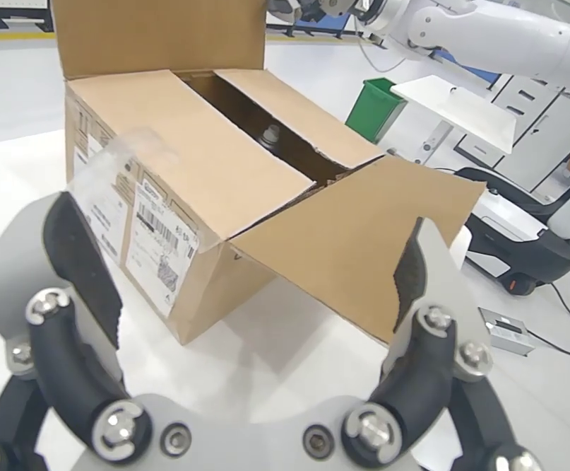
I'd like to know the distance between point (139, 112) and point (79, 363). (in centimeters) About 29.0 centimeters apart.
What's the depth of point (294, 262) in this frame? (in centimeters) It's 22.6 centimeters away.
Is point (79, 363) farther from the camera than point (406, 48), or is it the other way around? I'd go with point (406, 48).
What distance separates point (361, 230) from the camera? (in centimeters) Maybe 26.9 centimeters.
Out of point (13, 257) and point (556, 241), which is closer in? Point (13, 257) is closer.
